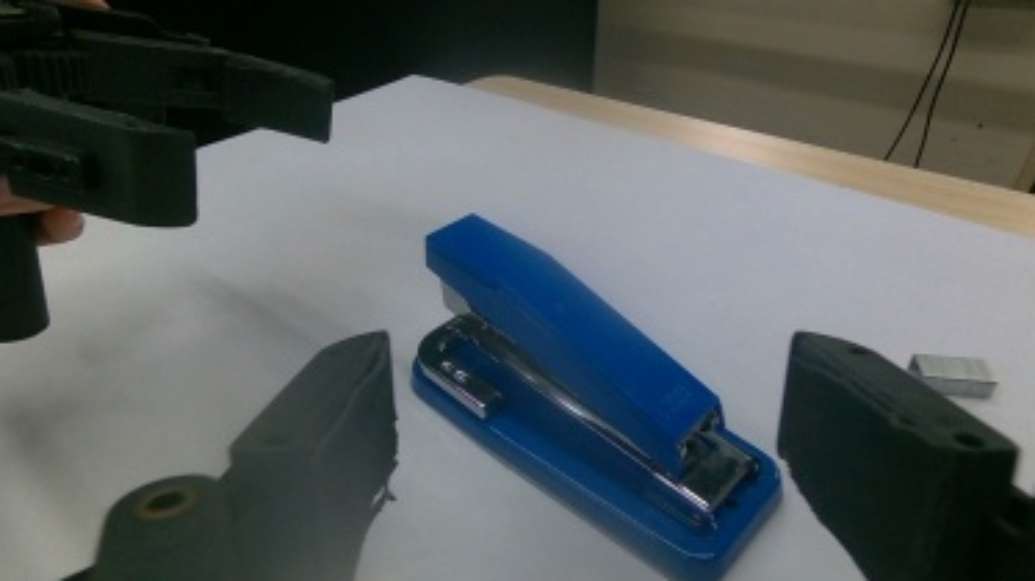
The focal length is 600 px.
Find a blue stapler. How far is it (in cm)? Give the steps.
Position in the image: (541, 369)
Endpoints: (446, 296), (752, 534)
Span in the image = sqrt((752 - 446)^2 + (534 - 296)^2) = 388 px
Physical span: about 12.8 cm
Distance = focal length * physical span / span in the image = 600 * 12.8 / 388 = 19.8 cm
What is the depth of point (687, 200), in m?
0.339
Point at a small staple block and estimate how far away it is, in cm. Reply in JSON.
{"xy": [958, 377], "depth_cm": 20.8}
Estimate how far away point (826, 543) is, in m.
0.172
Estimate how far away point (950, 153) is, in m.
1.234
